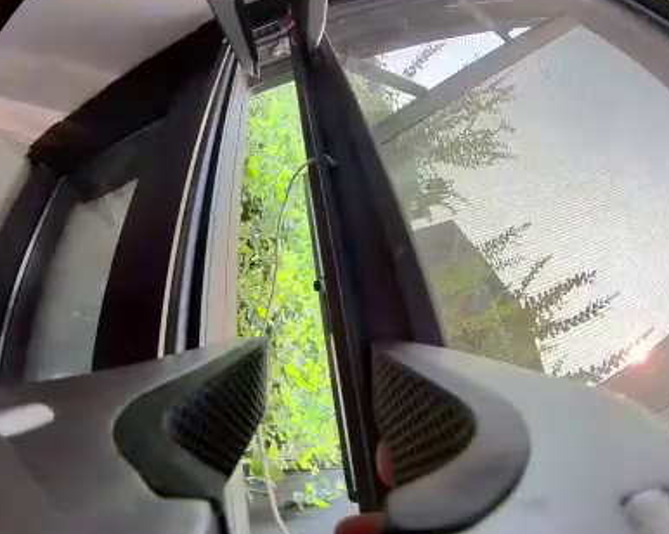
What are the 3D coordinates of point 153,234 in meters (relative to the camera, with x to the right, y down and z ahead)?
(-0.137, -0.020, 0.175)

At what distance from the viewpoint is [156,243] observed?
16.9cm

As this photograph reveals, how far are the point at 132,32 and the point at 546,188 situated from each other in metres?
0.739

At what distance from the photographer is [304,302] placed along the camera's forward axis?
26.11 inches

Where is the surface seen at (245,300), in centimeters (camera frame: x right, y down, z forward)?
(-18.5, 7.4, 54.4)

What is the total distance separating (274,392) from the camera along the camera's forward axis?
0.496 meters

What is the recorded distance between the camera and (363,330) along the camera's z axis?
110mm

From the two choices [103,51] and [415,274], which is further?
[103,51]

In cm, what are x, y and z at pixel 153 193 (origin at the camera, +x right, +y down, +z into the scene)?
(-16.1, -6.0, 19.9)

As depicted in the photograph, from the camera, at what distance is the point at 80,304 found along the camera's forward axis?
1.871 feet

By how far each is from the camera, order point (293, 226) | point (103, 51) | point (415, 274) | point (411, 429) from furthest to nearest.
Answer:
point (293, 226), point (103, 51), point (415, 274), point (411, 429)

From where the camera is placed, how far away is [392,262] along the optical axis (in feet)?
0.372

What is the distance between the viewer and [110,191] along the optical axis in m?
0.603

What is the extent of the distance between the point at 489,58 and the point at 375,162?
0.545 metres

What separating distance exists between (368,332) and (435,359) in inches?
1.37

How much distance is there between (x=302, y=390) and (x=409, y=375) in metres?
0.536

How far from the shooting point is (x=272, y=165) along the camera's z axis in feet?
2.322

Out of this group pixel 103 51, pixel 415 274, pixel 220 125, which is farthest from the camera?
pixel 103 51

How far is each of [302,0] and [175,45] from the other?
320mm

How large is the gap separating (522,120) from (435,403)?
527mm

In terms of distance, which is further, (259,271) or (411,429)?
(259,271)

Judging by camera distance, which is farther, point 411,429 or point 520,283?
point 520,283

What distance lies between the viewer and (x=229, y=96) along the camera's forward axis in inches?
10.27
